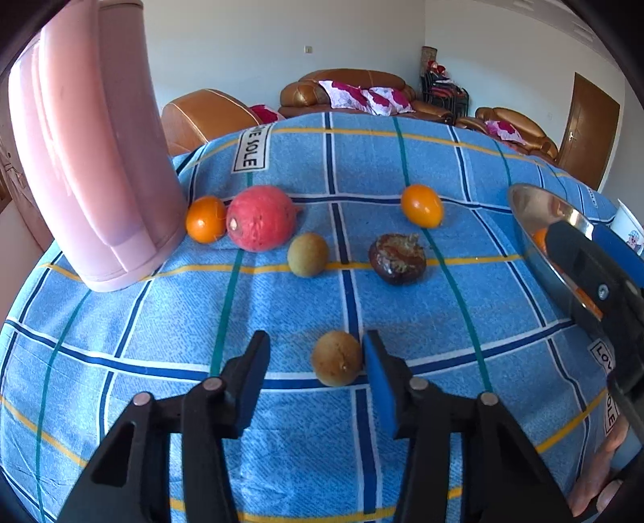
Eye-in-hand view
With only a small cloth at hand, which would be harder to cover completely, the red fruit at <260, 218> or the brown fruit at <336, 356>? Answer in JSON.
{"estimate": "the red fruit"}
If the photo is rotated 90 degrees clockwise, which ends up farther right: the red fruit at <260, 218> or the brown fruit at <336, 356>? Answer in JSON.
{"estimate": "the red fruit"}
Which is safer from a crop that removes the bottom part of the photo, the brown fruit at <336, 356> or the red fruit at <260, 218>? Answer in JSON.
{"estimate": "the red fruit"}
